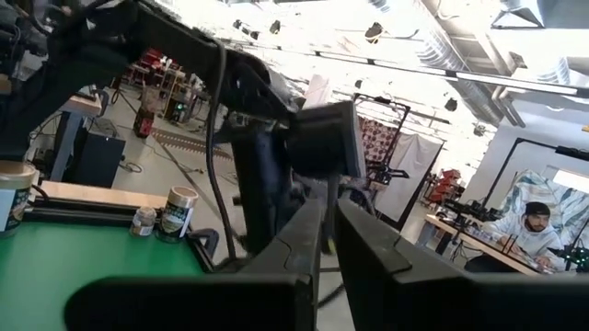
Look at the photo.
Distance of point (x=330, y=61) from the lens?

201.0 inches

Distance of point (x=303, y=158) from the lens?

11.1 inches

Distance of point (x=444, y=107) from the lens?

186.6 inches

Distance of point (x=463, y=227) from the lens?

103.3 inches

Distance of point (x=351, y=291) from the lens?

3.4 inches

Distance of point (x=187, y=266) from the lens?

23.2 inches

